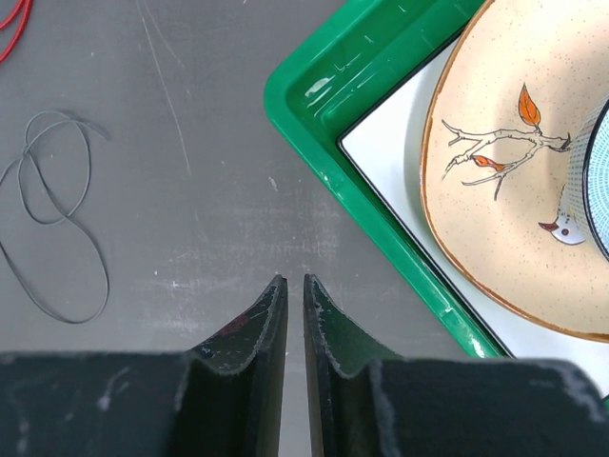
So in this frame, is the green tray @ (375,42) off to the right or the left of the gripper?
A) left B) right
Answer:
B) right
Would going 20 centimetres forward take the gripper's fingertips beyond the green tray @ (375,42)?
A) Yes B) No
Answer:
A) Yes
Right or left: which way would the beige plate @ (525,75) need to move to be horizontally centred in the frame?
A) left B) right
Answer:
A) left
